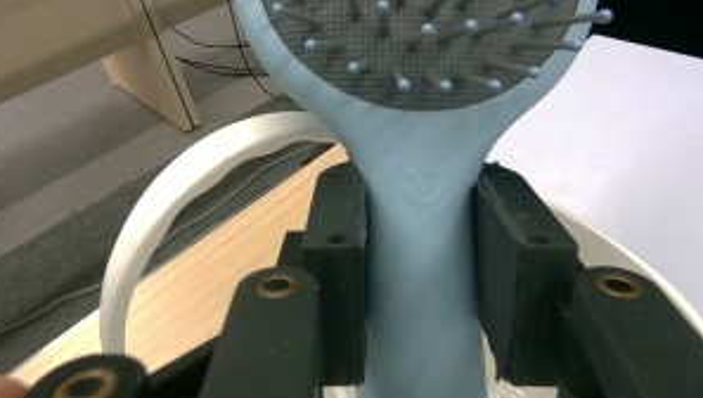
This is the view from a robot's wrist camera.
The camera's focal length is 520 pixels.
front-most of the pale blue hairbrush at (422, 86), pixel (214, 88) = pale blue hairbrush at (422, 86)
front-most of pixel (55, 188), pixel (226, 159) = pixel (226, 159)
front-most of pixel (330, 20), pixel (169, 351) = pixel (330, 20)
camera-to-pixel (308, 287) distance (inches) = 2.9
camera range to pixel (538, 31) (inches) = 3.5
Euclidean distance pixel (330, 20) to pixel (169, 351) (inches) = 10.0
